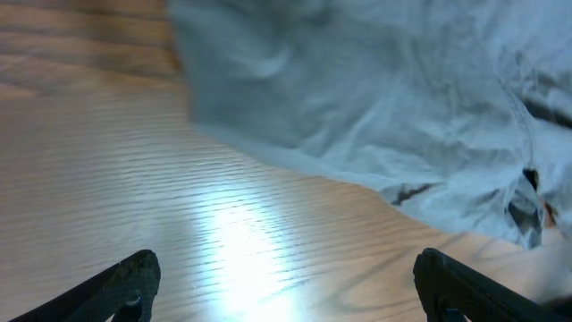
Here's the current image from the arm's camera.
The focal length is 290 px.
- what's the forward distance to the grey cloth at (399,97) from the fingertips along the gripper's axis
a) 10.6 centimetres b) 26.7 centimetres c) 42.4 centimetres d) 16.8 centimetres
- d) 16.8 centimetres
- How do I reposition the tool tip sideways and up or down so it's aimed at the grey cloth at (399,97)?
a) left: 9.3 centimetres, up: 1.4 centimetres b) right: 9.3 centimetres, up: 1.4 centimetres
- b) right: 9.3 centimetres, up: 1.4 centimetres
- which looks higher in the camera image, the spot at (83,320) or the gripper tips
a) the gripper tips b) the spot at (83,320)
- a) the gripper tips
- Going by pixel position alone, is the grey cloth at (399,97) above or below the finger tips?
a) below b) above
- b) above
